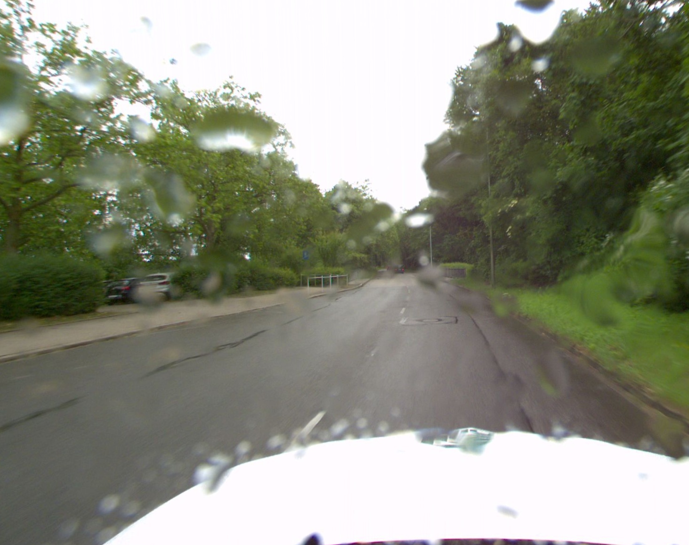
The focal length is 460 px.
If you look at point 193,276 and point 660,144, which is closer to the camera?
point 660,144

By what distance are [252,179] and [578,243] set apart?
1829cm

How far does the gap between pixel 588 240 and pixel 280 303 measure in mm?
14700

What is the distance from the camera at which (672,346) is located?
5.16 meters

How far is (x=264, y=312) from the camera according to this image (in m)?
18.6

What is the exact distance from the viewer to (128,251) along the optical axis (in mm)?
37315

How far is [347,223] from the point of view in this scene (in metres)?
65.6

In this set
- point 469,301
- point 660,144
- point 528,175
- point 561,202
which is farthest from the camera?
point 528,175

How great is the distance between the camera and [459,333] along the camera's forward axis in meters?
10.1

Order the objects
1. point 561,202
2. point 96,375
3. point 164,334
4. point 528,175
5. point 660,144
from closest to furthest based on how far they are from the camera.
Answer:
1. point 660,144
2. point 96,375
3. point 164,334
4. point 561,202
5. point 528,175

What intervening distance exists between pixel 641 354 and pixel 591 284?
907 centimetres

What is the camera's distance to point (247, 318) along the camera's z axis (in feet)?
53.6

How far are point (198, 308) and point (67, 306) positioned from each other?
4440 millimetres

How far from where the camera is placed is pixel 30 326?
52.8 ft

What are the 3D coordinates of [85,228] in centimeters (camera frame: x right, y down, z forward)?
(-1310, -236, 2815)

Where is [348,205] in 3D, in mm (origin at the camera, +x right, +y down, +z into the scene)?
(1160, -9483, 66626)

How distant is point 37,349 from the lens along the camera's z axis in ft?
39.7

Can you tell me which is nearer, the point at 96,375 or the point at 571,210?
the point at 96,375

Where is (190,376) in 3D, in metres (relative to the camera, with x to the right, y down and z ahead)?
(-2.18, 1.53, 7.66)

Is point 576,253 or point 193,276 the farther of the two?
point 193,276

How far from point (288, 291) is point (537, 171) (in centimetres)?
1774

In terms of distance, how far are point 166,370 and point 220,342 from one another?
2731 mm

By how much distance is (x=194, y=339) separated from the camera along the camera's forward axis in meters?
12.3
